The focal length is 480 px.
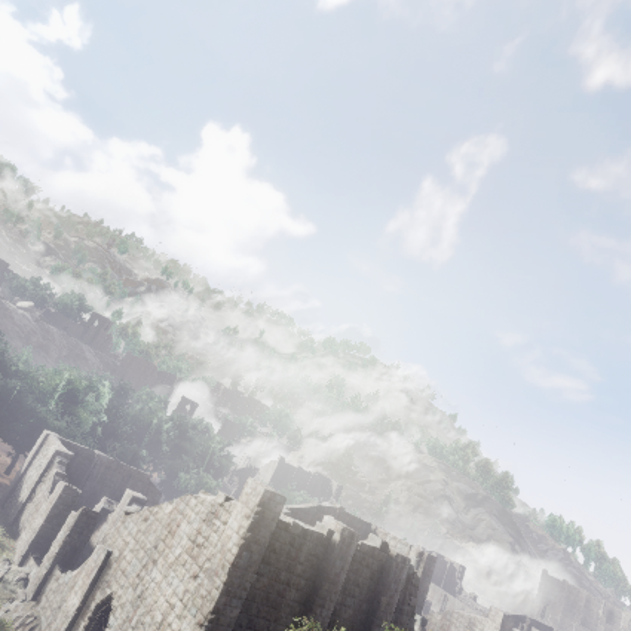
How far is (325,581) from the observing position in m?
21.8

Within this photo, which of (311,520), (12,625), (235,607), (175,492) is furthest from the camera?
(175,492)

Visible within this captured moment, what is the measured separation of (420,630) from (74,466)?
3062cm

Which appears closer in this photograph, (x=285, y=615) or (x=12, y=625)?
(x=285, y=615)

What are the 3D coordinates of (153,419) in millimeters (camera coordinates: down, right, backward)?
(15969, -25458, -73257)

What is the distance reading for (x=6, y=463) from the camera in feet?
174

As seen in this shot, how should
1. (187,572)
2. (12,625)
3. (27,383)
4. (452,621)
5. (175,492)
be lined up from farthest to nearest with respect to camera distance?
(175,492) > (27,383) > (452,621) > (12,625) > (187,572)

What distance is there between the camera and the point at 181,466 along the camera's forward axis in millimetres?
72979

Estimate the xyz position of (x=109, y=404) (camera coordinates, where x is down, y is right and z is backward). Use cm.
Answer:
(1133, -2674, -5999)

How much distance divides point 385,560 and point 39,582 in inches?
790

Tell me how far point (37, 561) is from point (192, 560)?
17.7 meters

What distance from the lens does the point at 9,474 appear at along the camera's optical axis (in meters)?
48.6

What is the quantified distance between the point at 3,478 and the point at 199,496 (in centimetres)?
3619

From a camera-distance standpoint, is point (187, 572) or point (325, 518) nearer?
point (187, 572)

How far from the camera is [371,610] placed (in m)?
24.2

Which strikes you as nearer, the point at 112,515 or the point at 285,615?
the point at 285,615

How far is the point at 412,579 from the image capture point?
86.3 ft

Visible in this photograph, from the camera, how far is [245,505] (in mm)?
19753

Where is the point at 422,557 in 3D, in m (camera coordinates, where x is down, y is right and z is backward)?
(16.37, 7.03, -34.45)

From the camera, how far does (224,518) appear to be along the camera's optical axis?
2064 centimetres

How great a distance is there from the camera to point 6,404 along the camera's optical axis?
43.2 m

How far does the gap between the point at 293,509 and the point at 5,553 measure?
771 inches

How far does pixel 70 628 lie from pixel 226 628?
35.8 feet
